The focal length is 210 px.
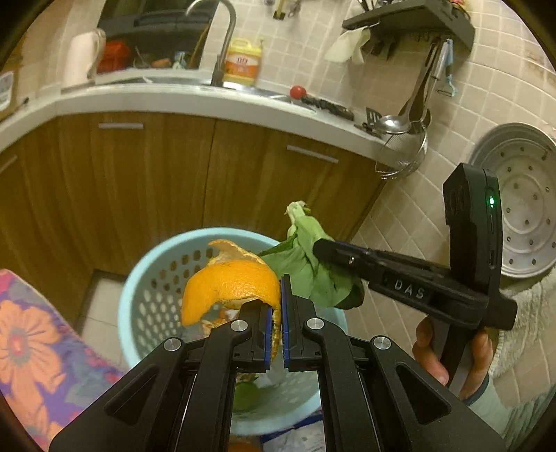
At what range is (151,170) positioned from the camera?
0.474 meters

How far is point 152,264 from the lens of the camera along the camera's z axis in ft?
0.746

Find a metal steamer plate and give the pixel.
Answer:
(524, 198)

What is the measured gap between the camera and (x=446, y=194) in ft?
0.497

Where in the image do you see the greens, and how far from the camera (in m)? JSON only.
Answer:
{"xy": [312, 274], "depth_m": 0.177}

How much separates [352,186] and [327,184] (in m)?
0.080

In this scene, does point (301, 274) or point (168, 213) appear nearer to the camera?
point (301, 274)

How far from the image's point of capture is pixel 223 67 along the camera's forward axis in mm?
630

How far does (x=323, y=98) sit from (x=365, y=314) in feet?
2.769

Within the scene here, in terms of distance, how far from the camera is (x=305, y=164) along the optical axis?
1.742 feet

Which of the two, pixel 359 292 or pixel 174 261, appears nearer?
pixel 359 292

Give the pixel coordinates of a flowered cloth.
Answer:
(31, 351)

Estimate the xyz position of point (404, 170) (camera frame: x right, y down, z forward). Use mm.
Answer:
(293, -138, 421)

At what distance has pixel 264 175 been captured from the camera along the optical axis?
0.536 metres

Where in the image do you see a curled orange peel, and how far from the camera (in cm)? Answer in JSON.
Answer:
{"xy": [229, 284], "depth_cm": 10.5}

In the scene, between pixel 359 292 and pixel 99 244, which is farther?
pixel 99 244

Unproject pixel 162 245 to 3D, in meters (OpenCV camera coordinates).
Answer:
(-0.150, 0.020, 0.248)

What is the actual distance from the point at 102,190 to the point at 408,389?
736 mm

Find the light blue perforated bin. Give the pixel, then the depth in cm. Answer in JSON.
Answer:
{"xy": [152, 296], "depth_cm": 23.5}

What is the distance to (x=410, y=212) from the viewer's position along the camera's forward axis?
0.495 metres

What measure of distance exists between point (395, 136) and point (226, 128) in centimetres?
46.6

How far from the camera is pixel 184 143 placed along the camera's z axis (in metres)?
0.445
